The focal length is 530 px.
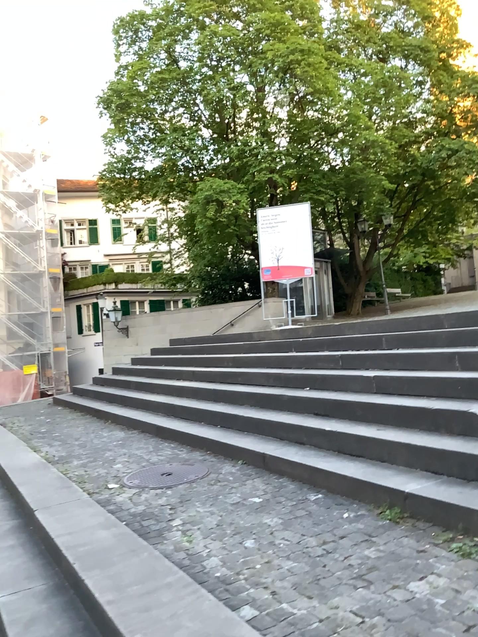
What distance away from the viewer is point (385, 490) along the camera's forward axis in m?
2.82

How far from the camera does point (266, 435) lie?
4289mm

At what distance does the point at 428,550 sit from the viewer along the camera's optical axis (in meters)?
2.27

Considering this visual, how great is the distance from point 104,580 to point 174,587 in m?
0.34

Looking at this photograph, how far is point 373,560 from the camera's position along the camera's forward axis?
7.28 feet

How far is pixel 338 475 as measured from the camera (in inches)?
124

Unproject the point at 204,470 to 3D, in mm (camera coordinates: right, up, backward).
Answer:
(-248, -1168, -3900)

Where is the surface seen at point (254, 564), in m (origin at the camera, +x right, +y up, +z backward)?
(0.07, -1.08, -2.26)

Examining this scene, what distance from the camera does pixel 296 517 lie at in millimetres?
2799

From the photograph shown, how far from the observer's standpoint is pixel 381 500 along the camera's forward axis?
2.84 metres

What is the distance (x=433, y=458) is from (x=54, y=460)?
312 centimetres

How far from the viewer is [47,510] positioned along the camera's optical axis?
3324 millimetres

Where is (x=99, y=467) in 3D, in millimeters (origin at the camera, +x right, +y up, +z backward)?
(-1091, -1232, -4180)

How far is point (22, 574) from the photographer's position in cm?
270

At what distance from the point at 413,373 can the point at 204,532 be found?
2107 millimetres
